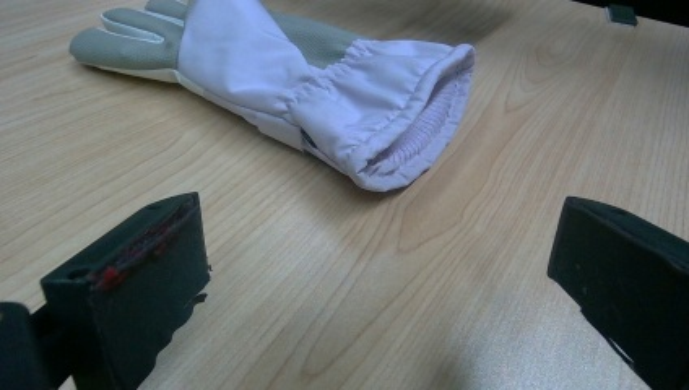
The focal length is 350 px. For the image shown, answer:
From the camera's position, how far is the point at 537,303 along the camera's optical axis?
0.130 m

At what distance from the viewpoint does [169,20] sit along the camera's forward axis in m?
0.222

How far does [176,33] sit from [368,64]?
0.399ft

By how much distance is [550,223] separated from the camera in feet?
0.515

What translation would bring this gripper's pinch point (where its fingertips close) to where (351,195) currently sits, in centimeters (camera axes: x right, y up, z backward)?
(-0.6, 0.7, -5.0)

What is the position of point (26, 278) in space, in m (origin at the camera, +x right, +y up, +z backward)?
(-0.117, -0.031, -0.129)

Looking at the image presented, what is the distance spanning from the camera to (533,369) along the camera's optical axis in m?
0.114

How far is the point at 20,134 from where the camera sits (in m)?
0.186

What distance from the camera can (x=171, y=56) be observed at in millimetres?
199

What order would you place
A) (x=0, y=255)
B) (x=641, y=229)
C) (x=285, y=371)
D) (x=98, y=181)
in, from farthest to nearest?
(x=98, y=181)
(x=0, y=255)
(x=285, y=371)
(x=641, y=229)

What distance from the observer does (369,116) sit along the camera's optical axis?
15.8 cm

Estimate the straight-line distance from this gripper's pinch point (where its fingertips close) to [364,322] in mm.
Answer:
38

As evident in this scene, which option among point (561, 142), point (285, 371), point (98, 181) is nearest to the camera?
point (285, 371)

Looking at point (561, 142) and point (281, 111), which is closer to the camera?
point (281, 111)

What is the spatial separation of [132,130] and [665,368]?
0.225 meters

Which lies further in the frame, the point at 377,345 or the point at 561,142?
the point at 561,142

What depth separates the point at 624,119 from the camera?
0.214 meters

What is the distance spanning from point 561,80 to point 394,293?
209mm

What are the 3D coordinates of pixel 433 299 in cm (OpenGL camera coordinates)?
(3.3, -3.9, -13.0)

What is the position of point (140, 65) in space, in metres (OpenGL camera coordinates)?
(-0.121, 0.077, -0.207)

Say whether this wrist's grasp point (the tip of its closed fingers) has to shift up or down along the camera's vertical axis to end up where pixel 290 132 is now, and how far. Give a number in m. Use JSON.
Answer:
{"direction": "up", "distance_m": 0.038}

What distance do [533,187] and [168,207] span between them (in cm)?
16.2

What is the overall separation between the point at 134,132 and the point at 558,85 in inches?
10.53

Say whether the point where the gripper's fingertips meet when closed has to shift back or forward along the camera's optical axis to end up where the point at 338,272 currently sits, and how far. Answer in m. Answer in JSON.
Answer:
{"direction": "forward", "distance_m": 0.023}

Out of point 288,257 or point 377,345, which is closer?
point 377,345

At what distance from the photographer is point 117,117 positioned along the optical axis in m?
0.199

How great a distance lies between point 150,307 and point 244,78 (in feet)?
0.435
